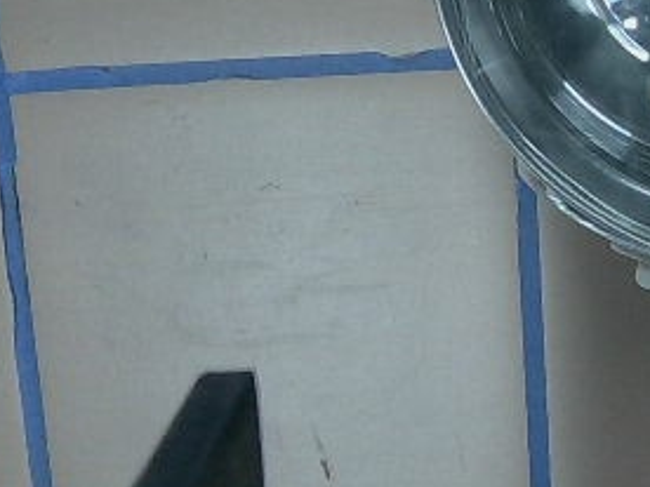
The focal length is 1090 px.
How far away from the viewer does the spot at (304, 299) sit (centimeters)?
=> 51.6 centimeters
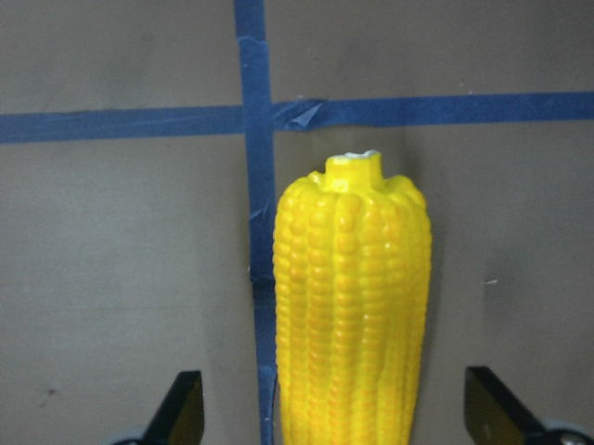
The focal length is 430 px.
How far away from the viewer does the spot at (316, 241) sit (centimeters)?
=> 12.5 centimeters
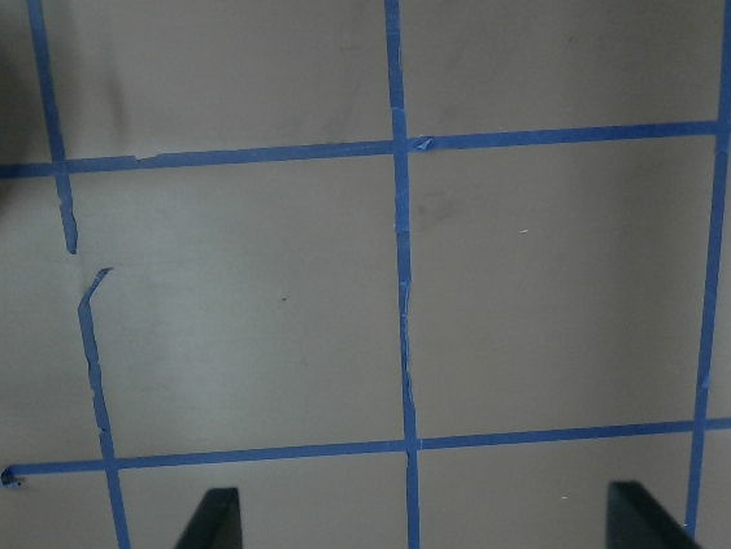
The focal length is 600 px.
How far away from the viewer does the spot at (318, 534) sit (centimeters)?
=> 50.9 centimeters
